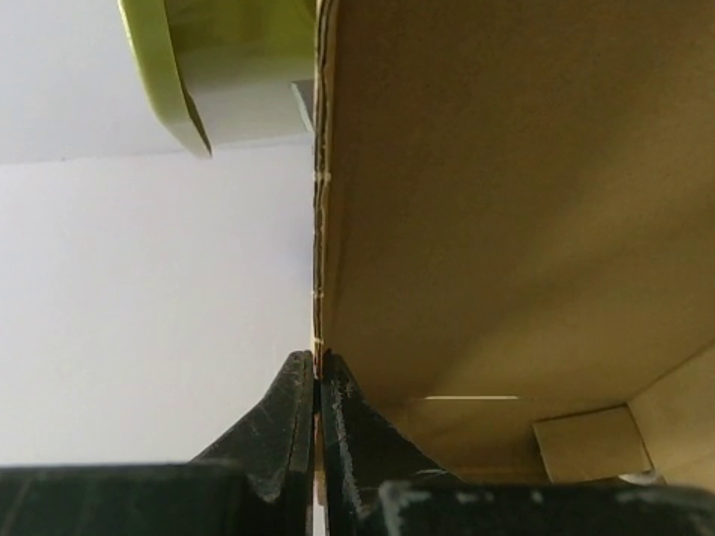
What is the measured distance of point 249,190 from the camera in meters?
0.878

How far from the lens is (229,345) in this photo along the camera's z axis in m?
0.788

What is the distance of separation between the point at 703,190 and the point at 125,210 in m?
0.818

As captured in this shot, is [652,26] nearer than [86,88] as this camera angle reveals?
Yes

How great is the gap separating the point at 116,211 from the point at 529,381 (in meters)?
0.750

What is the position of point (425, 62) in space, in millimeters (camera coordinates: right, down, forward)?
(11, -33, 96)

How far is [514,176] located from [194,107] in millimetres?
97

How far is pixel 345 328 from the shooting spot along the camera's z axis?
170 mm

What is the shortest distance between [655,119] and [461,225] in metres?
0.042

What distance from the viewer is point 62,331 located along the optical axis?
29.88 inches

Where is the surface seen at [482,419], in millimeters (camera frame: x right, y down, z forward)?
(51, 62, 242)

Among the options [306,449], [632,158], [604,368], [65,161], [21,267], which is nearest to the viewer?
[306,449]

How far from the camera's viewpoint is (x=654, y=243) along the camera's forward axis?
144 mm

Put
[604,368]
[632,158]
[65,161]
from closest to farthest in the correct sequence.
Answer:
[632,158], [604,368], [65,161]

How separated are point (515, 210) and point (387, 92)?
45 mm

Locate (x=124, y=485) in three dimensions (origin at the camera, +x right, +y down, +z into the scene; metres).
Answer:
(-0.013, 0.012, 0.032)

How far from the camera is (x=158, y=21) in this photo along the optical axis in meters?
0.134

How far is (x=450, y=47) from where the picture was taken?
0.309ft

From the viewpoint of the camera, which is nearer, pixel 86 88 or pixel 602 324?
pixel 602 324

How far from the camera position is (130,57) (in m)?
0.690

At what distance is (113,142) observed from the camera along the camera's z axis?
834mm

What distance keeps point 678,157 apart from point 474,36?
0.175ft

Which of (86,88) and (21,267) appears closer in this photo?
(86,88)
